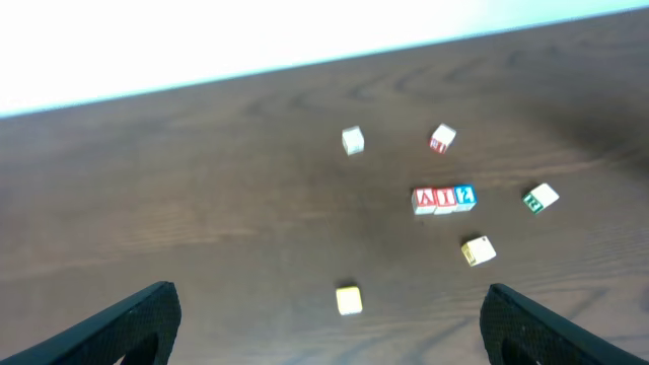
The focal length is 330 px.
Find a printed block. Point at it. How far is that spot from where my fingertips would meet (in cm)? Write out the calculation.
Where the fingertips would meet: at (323, 299), depth ≈ 9.5 cm
Printed block: at (464, 192), depth ≈ 50.1 cm
Forward = object depth − fingertip depth = 50.1 − 9.5 = 40.6 cm
Right of the fingertips ≈ 21.1 cm
Down from the fingertips ≈ -2.0 cm
Distance = √(forward² + right² + down²) = √(40.6² + 21.1² + (-2.0)²) = 45.8 cm
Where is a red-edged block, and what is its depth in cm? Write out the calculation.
Position in the image: (424, 203)
Opposite edges: (422, 187), (425, 213)
Span in pixels = √((425 − 422)² + (213 − 187)²) = 26 px
True span ≈ 4.1 cm
Distance = focal length × true span / span in pixels = 330 × 4.1 / 26 = 52.0 cm
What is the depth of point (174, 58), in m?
0.669
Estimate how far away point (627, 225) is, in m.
0.497
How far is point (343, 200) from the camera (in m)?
0.542
